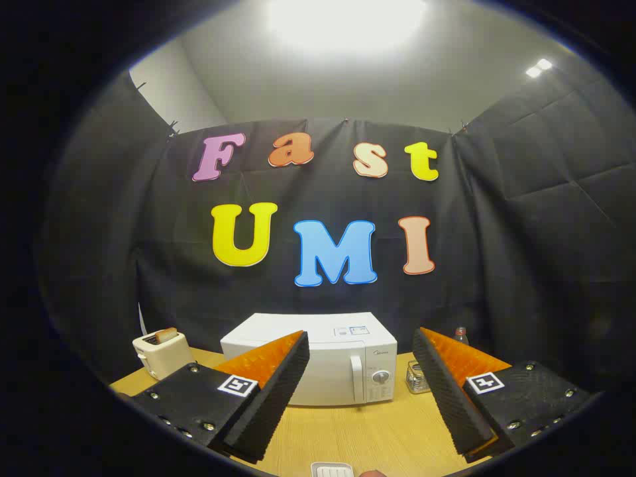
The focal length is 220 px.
Q1. What depth would a depth sensor at the camera report for the white microwave at (330, 361)?
A1. 14.8 in

Q2. Find the depth of the red cap at (460, 335).
A2. 16.3 in

Q3. What's the depth of the spot at (236, 125) in this frame?
A3. 40.7 in

Q4. Does the spot at (189, 290) lie beyond 20 in of the camera?
A4. yes

Q5. Which is closer to the camera if you compare the spot at (346, 371) and the spot at (491, 298)?
A5. the spot at (346, 371)

